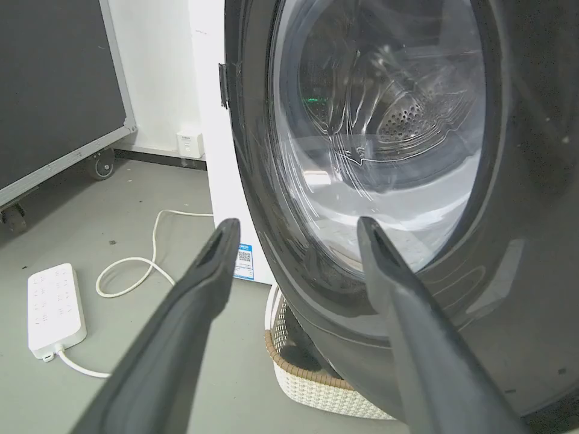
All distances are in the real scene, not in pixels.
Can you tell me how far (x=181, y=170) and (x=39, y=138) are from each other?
480mm

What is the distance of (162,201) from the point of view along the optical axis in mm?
1047

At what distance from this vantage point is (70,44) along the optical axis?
0.865 meters

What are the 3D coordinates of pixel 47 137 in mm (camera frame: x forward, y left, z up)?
(866, 709, 233)

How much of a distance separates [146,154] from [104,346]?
34.90 inches

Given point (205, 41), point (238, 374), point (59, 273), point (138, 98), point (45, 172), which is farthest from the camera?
point (138, 98)

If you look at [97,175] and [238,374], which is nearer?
[238,374]

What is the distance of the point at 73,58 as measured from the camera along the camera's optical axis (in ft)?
2.901

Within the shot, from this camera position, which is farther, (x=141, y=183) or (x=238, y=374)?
(x=141, y=183)

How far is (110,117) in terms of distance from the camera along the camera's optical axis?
42.50 inches

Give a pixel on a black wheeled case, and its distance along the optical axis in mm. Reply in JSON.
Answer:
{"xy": [12, 90], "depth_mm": 742}

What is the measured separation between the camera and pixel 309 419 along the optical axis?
49.8 centimetres

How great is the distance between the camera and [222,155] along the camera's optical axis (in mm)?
529

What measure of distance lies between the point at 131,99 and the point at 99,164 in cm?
28.0

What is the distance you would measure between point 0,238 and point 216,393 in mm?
858

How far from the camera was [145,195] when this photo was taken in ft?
3.551

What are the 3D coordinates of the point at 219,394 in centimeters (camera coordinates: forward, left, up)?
(53.4, 12.6, -31.9)

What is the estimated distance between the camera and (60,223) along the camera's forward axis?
949 millimetres
